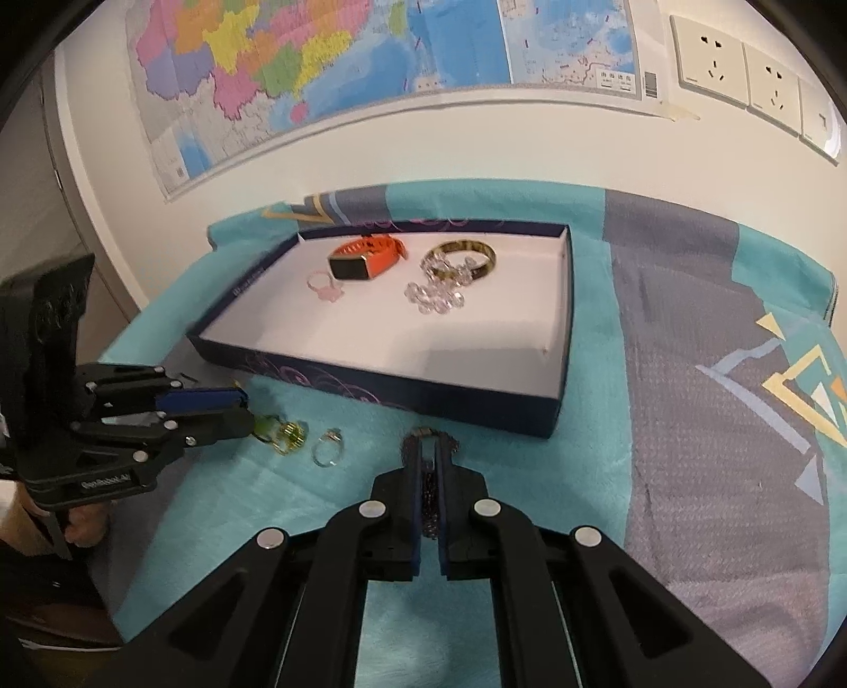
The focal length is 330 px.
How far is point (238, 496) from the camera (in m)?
0.156
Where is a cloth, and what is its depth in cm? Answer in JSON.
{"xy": [698, 440], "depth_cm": 12.5}
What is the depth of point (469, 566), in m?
0.065
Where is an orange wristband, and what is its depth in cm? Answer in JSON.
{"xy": [363, 259], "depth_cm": 26.3}
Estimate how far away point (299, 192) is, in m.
0.420
